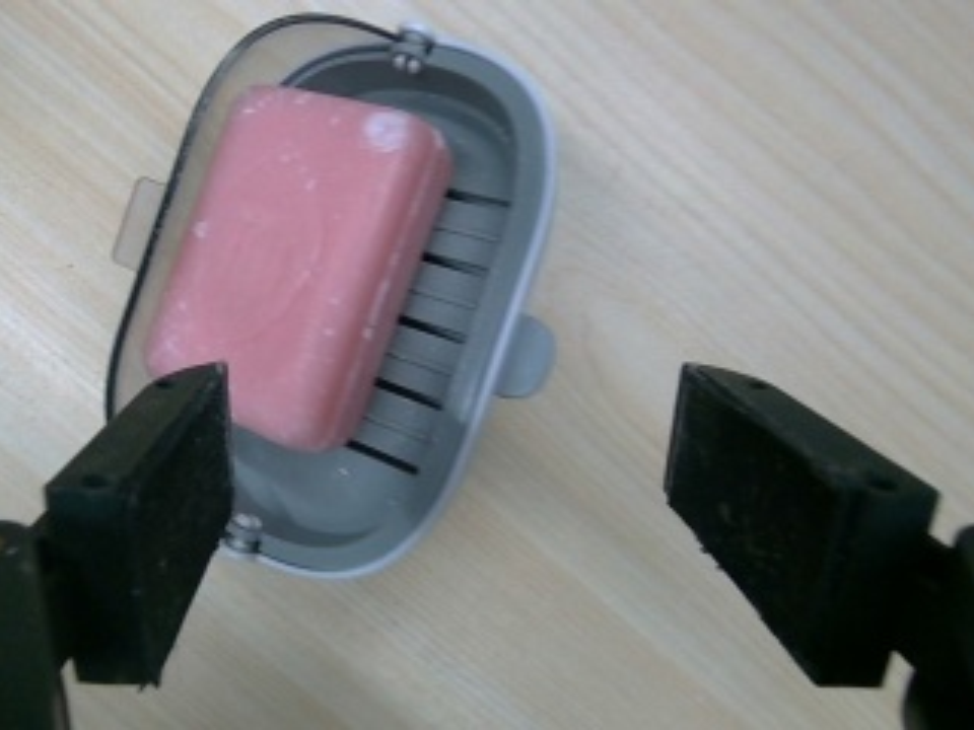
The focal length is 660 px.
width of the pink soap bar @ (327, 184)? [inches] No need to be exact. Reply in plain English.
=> Side to side, the width of the pink soap bar @ (327, 184) is about 2 in.
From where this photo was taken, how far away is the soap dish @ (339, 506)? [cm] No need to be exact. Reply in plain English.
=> From where the picture was taken, the soap dish @ (339, 506) is about 17 cm away.
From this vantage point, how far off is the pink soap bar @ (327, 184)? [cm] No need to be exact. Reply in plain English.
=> The depth of the pink soap bar @ (327, 184) is 16 cm.
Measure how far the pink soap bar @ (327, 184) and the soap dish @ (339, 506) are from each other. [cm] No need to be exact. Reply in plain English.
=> A string stretched from the pink soap bar @ (327, 184) to the soap dish @ (339, 506) would measure 8 cm.
